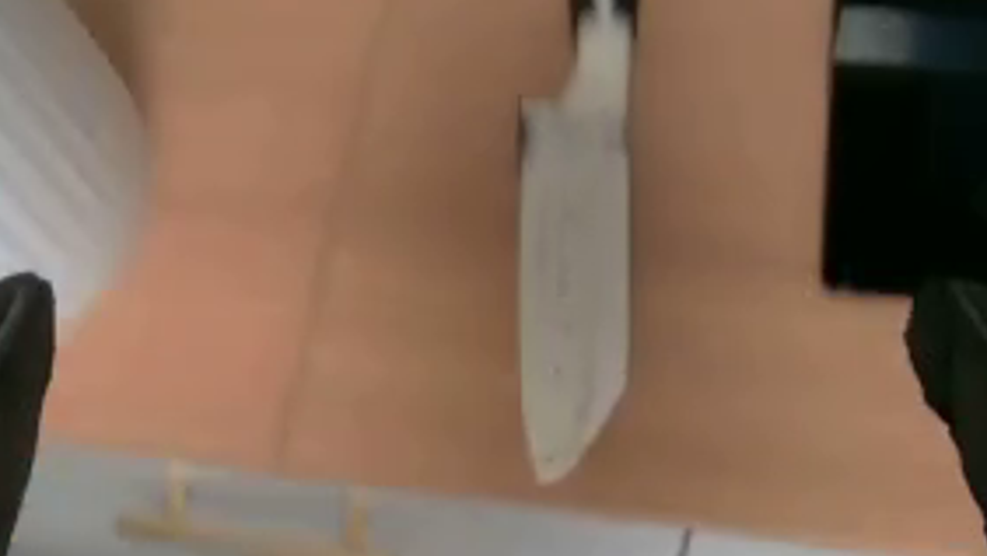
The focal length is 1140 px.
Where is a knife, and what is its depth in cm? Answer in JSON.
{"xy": [568, 124], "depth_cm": 46.3}
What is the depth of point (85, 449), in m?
0.45
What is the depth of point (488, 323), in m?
0.45
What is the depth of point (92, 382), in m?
0.47
